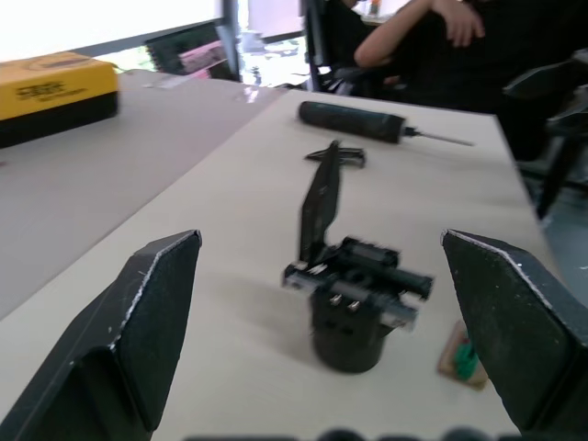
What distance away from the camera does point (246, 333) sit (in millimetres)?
247

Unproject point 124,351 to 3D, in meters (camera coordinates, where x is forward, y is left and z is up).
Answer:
(0.061, 0.028, -0.022)

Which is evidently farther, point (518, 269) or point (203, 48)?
point (203, 48)

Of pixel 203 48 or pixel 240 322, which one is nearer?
pixel 240 322

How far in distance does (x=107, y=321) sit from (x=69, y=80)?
56.0cm

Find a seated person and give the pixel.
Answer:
[432,46]

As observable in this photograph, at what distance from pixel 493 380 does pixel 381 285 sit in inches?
5.21

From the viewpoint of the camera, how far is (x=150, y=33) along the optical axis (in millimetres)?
1122

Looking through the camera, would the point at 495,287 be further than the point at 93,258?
No

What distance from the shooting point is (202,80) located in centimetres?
78.8

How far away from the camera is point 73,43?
34.72 inches

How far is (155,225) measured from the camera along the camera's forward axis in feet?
1.140

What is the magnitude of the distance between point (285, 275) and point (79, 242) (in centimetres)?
21.7

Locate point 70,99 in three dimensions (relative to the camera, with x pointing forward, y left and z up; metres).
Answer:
(0.506, 0.313, 0.169)

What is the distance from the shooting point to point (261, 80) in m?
1.274

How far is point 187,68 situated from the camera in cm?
98.3

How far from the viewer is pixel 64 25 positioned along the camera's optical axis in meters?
0.856
